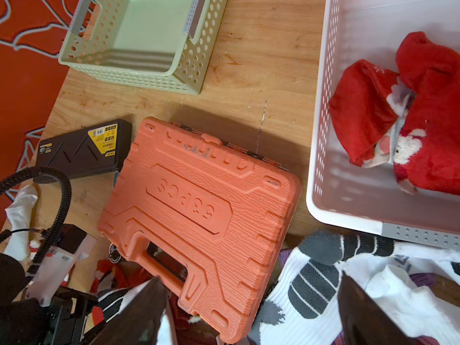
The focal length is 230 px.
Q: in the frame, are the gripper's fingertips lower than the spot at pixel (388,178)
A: Yes.
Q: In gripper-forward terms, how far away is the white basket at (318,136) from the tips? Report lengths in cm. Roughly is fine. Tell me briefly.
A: Close to 16 centimetres.
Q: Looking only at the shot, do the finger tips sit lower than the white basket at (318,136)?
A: Yes.
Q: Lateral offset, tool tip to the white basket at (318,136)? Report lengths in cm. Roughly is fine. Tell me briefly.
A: About 7 centimetres right.
